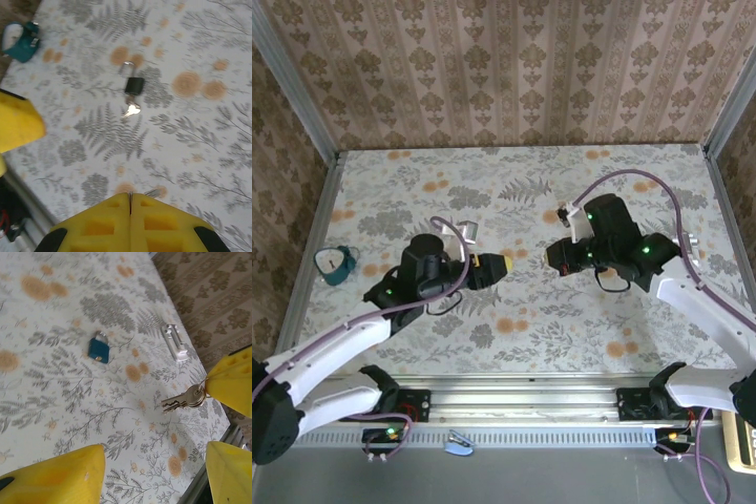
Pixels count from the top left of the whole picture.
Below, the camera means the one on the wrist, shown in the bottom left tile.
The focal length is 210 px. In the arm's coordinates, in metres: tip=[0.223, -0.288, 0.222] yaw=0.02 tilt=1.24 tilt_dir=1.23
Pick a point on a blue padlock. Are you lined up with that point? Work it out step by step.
Blue padlock: pixel (98, 350)
Going straight down, the gripper lands at: (13, 495)
Error right in the picture ≈ 0.049 m
Error up in the picture ≈ 0.223 m
Picture right, in the arm's axes = (cos(yaw), sin(yaw)) = (cos(0.02), sin(0.02)) = (1.000, 0.020)
Picture up, in the arm's axes = (-sin(yaw), cos(yaw)) = (-0.020, 1.000)
Move = error right * picture right + error up * picture up = 0.049 * (1.000, 0.020) + 0.223 * (-0.020, 1.000) = (0.045, 0.224) m
Target = tip + move = (0.223, -0.288) + (0.045, 0.224) = (0.268, -0.064) m
Distance to move = sqrt(0.045^2 + 0.224^2) = 0.228 m
Lined up (within 0.02 m)? 0.228 >= 0.02, so no
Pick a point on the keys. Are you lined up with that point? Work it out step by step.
Keys: pixel (184, 400)
Going straight down, the gripper lands at: (13, 495)
Error right in the picture ≈ 0.055 m
Error up in the picture ≈ 0.058 m
Picture right, in the arm's axes = (cos(yaw), sin(yaw)) = (cos(0.02), sin(0.02)) = (1.000, 0.020)
Picture up, in the arm's axes = (-sin(yaw), cos(yaw)) = (-0.020, 1.000)
Move = error right * picture right + error up * picture up = 0.055 * (1.000, 0.020) + 0.058 * (-0.020, 1.000) = (0.054, 0.059) m
Target = tip + move = (0.223, -0.288) + (0.054, 0.059) = (0.277, -0.229) m
Distance to move = sqrt(0.054^2 + 0.059^2) = 0.080 m
Lined up (within 0.02 m)? 0.080 >= 0.02, so no
